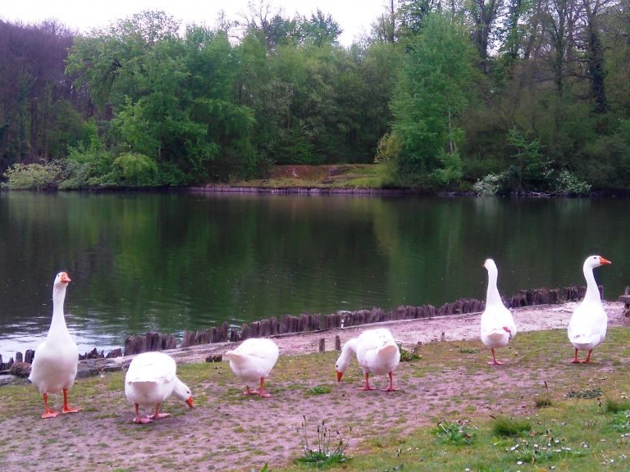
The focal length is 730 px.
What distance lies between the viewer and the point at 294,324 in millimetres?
17447

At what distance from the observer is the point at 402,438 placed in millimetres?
7934

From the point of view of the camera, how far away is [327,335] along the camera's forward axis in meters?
17.0

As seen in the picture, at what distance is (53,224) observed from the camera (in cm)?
4491

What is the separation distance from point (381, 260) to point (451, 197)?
4268 centimetres

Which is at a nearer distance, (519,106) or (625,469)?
(625,469)

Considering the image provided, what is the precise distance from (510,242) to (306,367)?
27.0 metres

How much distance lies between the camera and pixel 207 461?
7.57 meters

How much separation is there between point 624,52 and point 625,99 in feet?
22.6

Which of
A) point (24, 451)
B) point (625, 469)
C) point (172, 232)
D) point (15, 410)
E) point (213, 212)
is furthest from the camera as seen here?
point (213, 212)

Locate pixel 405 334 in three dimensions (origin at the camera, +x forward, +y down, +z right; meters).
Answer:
(16.52, 2.23, 2.05)

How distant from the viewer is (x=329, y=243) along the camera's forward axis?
123ft

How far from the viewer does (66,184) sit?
8067 cm

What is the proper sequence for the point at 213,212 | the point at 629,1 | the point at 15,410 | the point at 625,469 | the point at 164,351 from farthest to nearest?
the point at 629,1 → the point at 213,212 → the point at 164,351 → the point at 15,410 → the point at 625,469

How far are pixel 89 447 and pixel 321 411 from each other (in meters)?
2.86

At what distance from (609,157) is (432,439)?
70400 millimetres

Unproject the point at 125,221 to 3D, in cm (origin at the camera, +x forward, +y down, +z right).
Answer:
(4811, -93, -1232)

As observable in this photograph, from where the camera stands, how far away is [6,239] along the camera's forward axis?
3749cm

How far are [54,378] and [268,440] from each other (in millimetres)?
3286

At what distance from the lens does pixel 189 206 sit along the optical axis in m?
61.3

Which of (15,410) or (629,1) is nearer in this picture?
(15,410)

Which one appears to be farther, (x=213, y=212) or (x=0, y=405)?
(x=213, y=212)

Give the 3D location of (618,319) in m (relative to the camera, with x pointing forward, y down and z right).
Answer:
(18.65, 2.16, 7.80)
